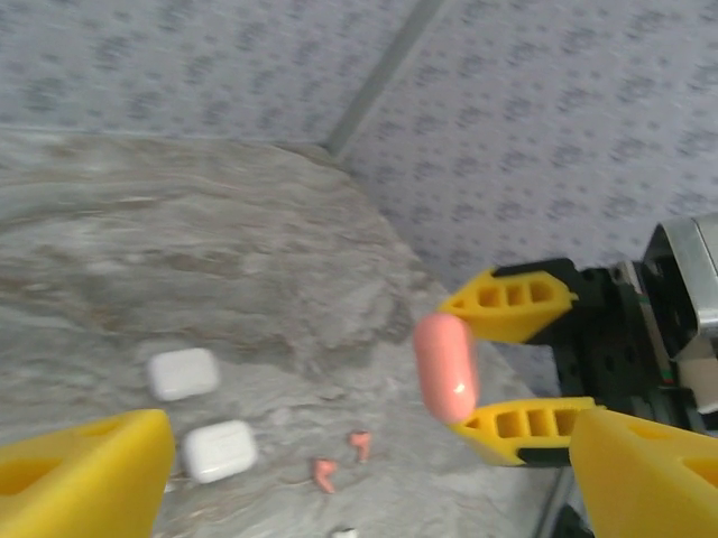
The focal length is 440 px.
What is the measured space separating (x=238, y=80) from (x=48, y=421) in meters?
0.522

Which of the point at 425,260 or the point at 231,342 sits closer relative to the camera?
the point at 231,342

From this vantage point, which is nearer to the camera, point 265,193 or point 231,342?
point 231,342

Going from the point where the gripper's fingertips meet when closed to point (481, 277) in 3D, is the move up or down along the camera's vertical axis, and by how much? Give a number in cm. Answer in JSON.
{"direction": "up", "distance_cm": 3.1}

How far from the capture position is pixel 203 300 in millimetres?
478

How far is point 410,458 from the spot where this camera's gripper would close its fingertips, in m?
0.449

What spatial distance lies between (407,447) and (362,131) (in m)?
0.648

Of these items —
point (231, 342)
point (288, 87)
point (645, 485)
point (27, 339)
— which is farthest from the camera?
point (288, 87)

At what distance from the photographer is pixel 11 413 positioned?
313 millimetres

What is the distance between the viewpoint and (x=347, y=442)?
1.529ft

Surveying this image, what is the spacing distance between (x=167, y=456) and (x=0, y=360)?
0.336m

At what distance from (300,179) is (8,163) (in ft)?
1.345

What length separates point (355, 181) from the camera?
95.8 centimetres

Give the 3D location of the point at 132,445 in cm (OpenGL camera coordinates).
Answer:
(-4.2, -3.2, -7.9)

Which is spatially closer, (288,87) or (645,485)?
(645,485)

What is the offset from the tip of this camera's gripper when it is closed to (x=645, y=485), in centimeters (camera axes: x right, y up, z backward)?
(4.4, 0.0, 2.3)

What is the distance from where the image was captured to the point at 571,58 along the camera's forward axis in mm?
689

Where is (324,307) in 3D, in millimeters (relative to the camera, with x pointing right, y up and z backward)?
(-53, -50, -585)

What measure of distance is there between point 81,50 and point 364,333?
18.40 inches

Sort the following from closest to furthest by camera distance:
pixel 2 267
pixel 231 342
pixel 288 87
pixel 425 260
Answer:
pixel 2 267 → pixel 231 342 → pixel 288 87 → pixel 425 260

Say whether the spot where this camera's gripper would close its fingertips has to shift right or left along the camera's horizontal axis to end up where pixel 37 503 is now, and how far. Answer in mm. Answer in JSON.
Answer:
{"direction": "left", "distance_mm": 48}

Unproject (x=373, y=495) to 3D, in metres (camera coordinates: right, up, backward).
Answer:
(0.009, -0.228, -0.441)

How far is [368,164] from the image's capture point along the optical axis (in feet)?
3.053

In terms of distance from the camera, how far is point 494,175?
2.598 feet

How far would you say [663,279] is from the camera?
0.164m

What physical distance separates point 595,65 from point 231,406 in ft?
2.315

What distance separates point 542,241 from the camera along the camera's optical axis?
0.767 m
